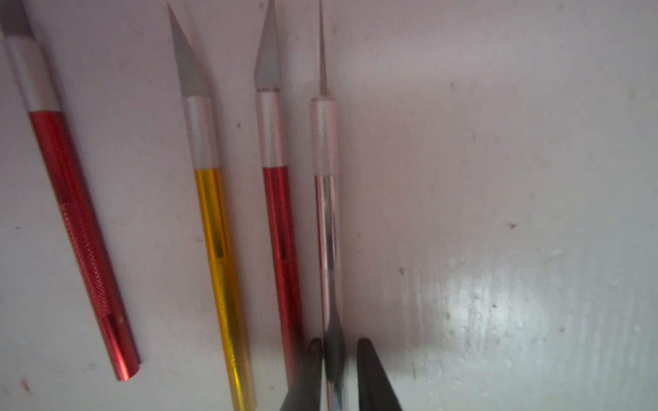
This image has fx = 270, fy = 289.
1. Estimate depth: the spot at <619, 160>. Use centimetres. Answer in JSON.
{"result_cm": 7.1}
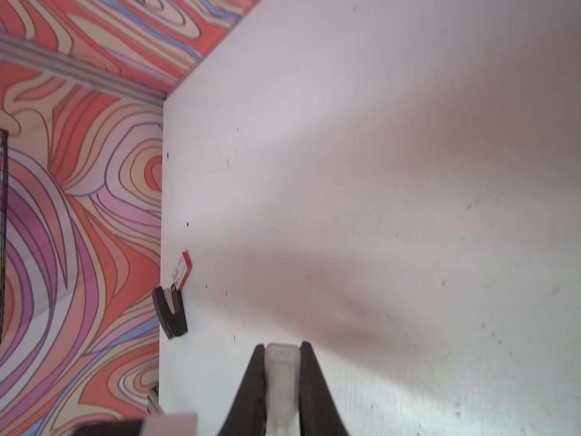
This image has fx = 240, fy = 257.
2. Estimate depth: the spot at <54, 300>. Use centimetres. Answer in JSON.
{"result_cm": 50.3}
